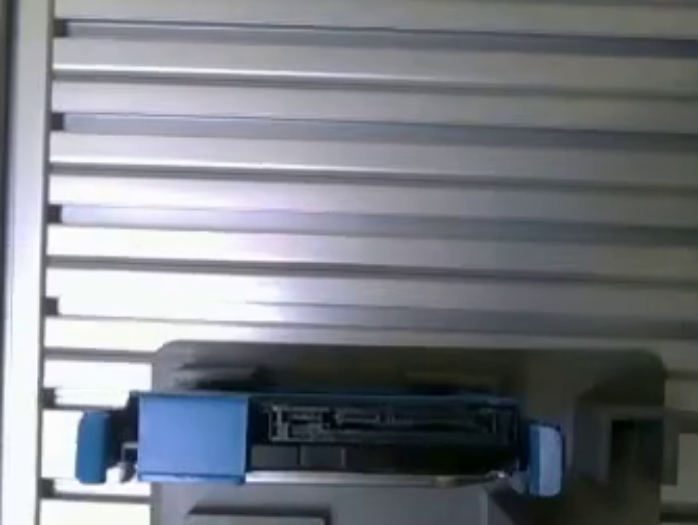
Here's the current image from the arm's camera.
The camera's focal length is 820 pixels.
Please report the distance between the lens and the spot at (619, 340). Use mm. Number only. 350
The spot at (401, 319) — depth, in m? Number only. 0.351
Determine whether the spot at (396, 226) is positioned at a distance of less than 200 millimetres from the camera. No
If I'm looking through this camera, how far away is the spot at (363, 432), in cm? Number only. 19.7
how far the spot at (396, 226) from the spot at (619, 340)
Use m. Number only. 0.108
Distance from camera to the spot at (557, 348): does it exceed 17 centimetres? Yes
